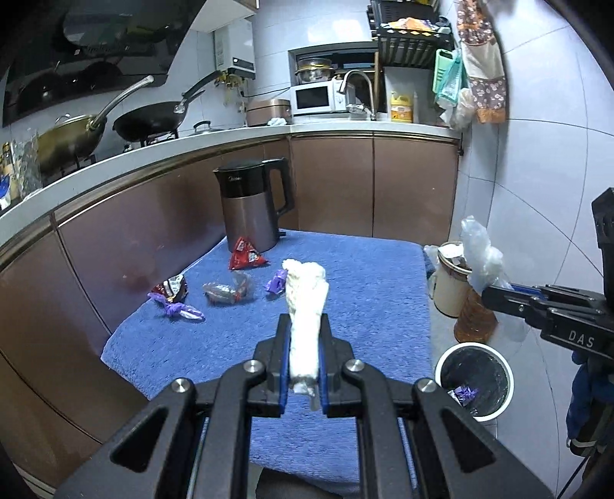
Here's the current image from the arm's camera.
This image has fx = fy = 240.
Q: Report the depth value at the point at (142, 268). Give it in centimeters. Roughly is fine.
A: 46 cm
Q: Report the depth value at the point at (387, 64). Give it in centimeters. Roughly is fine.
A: 112 cm
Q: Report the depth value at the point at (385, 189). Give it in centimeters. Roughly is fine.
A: 114 cm
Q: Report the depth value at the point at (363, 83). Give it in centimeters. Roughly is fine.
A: 125 cm
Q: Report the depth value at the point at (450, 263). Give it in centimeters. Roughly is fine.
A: 82 cm
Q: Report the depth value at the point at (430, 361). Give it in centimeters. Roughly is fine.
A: 29 cm
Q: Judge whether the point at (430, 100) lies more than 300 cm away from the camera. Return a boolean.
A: false
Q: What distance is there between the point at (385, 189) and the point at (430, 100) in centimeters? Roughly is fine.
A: 82 cm
